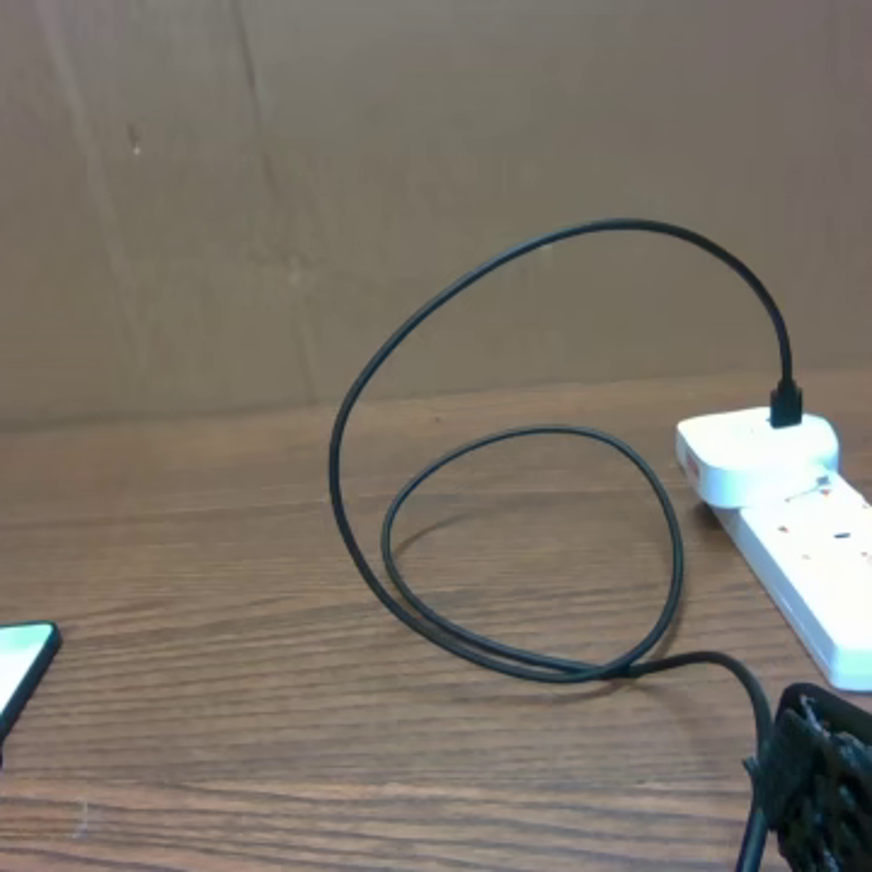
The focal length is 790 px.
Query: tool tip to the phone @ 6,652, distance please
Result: approximately 371 mm
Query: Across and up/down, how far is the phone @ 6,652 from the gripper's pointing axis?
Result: left: 198 mm, down: 197 mm
